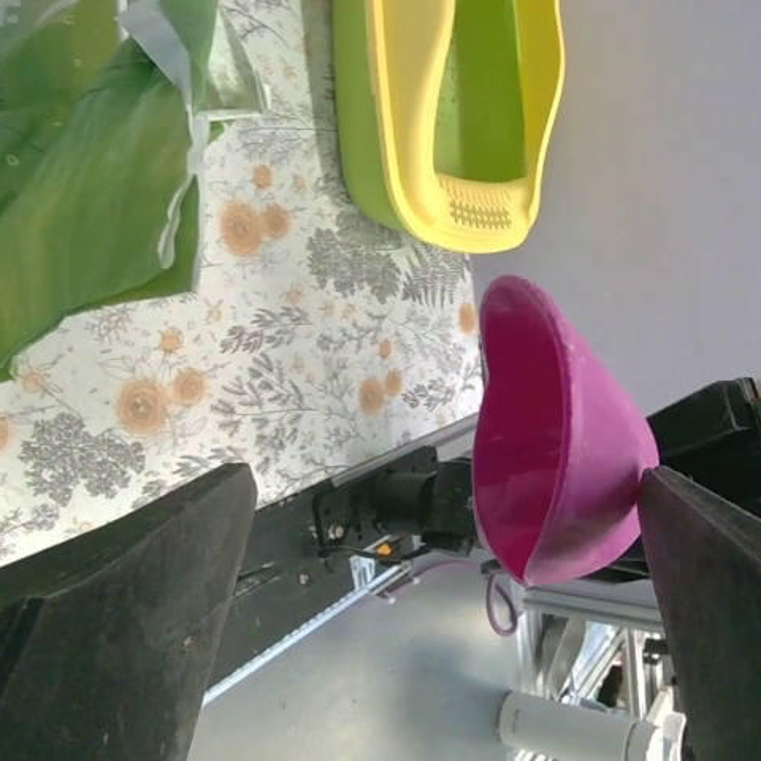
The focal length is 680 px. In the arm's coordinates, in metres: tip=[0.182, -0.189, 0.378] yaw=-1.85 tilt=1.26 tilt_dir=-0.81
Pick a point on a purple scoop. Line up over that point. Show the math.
Purple scoop: at (566, 451)
Going straight down, the gripper lands at: (445, 473)
Offset right in the picture ≈ -0.010 m, ignoring height (the point only appears right of the landing spot because of the viewpoint)
Offset up in the picture ≈ 0.005 m
Picture right, in the arm's axes = (cos(yaw), sin(yaw)) = (cos(-1.85), sin(-1.85)) = (-0.276, -0.961)
Picture up, in the arm's axes = (-sin(yaw), cos(yaw)) = (0.961, -0.276)
Move = offset right × picture right + offset up × picture up = -0.010 × (-0.276, -0.961) + 0.005 × (0.961, -0.276) = (0.008, 0.008) m
New position = tip + move = (0.182, -0.189) + (0.008, 0.008) = (0.190, -0.181) m
Distance to move = √(0.008² + 0.008²) = 0.011 m
Lined up before moving (within 0.02 m)? 0.011 < 0.02, so yes
